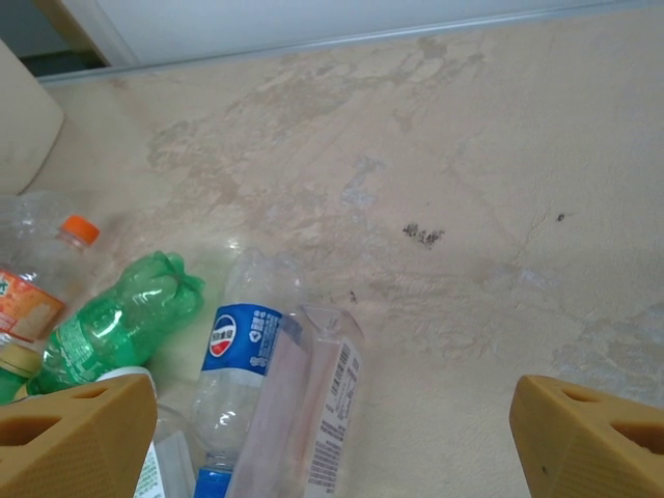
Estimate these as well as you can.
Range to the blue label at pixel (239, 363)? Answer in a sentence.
The depth of the blue label at pixel (239, 363) is 0.245 metres.
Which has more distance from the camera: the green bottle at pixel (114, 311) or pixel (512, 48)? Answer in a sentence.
Checking pixel (512, 48) against the green bottle at pixel (114, 311), the farther from the camera turns out to be pixel (512, 48).
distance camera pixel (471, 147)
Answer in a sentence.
In camera coordinates, pixel (471, 147) has a depth of 0.355 metres.
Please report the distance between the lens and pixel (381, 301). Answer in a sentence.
Pixel (381, 301) has a depth from the camera of 0.301 metres.
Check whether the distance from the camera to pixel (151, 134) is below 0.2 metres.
No
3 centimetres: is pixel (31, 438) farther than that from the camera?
Yes
